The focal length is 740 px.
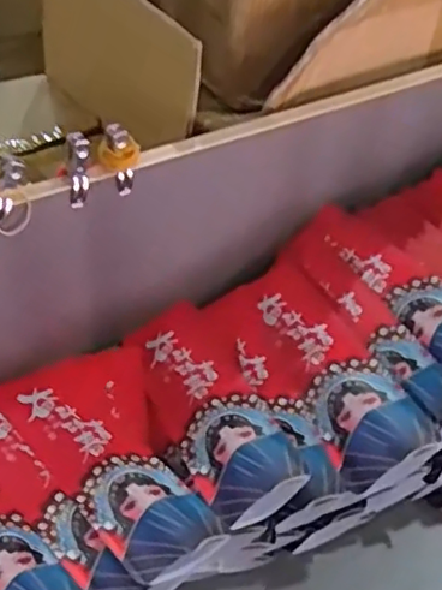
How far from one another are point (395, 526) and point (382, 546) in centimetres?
2.3

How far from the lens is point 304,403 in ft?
2.033

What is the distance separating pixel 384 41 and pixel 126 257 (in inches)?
13.46

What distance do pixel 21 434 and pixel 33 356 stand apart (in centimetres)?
9.2

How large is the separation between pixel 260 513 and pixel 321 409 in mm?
120

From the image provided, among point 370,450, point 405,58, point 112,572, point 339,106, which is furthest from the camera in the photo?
point 405,58

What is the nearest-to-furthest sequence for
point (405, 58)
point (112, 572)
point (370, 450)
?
point (112, 572) < point (370, 450) < point (405, 58)

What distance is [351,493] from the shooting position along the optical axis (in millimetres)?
547

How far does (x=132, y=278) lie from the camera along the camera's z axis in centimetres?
68.1

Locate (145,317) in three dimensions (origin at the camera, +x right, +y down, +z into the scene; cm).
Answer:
(-7.4, 2.3, 72.7)

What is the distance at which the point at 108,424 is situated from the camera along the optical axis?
0.631 m

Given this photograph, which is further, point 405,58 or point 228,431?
point 405,58

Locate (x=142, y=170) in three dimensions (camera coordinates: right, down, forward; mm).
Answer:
(-66, -104, 625)

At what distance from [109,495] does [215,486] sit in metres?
0.080

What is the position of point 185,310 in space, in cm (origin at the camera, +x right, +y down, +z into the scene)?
(-3.6, 1.6, 74.1)

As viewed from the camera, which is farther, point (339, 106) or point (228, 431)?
point (339, 106)

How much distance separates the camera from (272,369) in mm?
666

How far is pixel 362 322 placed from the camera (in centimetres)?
65.9

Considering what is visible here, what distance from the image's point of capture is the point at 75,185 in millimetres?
597

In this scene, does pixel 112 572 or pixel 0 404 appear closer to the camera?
pixel 112 572

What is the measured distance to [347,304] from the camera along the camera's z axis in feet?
2.238

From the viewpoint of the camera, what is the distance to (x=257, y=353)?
26.89 inches

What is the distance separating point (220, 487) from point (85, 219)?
245 mm
